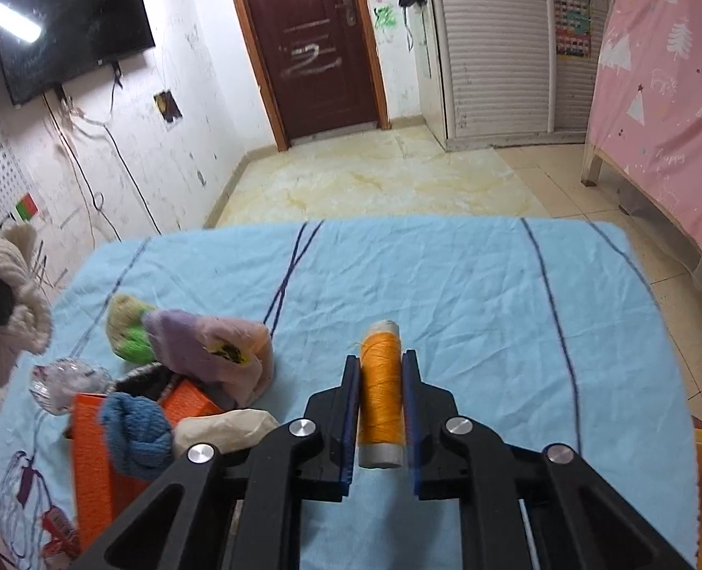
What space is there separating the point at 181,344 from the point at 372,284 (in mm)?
114

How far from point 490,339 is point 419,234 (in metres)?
0.094

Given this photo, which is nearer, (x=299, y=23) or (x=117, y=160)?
(x=117, y=160)

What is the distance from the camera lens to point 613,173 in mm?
1404

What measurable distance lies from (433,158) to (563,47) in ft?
3.915

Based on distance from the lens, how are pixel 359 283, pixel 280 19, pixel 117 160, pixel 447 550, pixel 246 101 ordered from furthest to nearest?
pixel 246 101
pixel 280 19
pixel 117 160
pixel 359 283
pixel 447 550

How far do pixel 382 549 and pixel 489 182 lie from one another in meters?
1.768

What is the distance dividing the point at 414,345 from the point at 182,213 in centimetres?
167.4

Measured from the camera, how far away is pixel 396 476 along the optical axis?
0.120m

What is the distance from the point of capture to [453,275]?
7.44 inches

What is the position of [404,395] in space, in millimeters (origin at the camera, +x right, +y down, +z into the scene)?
(17, 35, 99)

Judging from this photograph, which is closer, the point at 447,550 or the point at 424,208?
the point at 447,550

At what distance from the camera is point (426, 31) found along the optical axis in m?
1.433

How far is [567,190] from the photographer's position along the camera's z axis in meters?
1.409

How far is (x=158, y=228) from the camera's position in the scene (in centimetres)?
129.8

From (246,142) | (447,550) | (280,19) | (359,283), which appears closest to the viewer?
(447,550)

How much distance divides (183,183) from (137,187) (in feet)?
1.300

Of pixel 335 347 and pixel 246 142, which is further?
pixel 246 142

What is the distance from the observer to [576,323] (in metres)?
0.146

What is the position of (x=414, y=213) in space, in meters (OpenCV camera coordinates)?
(0.297, -0.340, 1.508)

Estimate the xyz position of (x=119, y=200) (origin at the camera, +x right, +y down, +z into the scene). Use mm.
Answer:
(-932, -331, 1045)

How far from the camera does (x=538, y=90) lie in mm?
1539

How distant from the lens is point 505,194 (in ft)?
4.823
